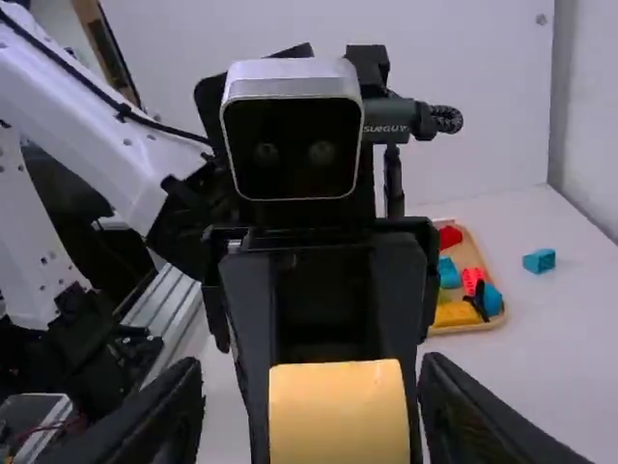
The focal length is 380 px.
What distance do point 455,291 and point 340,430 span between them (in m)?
0.51

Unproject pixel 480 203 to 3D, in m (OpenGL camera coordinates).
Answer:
(0.344, 0.067, -0.762)

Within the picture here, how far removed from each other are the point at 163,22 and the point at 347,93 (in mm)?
701

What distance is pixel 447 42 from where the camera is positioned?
0.65m

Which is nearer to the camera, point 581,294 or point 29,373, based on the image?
point 29,373

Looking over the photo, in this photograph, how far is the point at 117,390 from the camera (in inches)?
18.13

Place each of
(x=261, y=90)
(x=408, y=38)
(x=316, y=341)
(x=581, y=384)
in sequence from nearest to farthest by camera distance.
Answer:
(x=261, y=90) → (x=316, y=341) → (x=581, y=384) → (x=408, y=38)

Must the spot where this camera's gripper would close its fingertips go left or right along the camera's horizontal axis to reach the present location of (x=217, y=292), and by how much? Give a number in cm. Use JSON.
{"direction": "left", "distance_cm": 4.3}

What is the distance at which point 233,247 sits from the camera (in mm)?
160

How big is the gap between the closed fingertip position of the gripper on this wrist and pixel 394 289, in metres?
0.05

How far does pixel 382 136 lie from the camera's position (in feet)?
0.48

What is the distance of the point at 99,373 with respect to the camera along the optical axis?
17.38 inches

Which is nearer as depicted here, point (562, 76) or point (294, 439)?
point (294, 439)

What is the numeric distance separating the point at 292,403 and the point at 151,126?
244mm

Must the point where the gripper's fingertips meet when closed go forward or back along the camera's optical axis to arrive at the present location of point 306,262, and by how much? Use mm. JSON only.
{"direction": "forward", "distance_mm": 52}

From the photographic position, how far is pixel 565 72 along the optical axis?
670mm

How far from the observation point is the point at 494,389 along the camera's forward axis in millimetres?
409

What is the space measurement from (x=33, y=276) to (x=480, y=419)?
412mm

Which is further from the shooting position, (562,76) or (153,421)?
(562,76)

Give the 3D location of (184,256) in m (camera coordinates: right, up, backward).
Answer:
(-0.085, -0.014, -0.257)

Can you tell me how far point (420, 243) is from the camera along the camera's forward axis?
0.541 ft

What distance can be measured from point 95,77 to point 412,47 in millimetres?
557

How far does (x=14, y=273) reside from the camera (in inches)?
13.57

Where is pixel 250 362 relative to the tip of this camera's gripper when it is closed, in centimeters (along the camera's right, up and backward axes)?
(-1.8, -0.2, -1.7)

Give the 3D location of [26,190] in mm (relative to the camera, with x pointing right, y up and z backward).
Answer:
(-260, 42, -344)

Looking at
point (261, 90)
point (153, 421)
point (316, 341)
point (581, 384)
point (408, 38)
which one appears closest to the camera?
point (153, 421)

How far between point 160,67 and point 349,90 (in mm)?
712
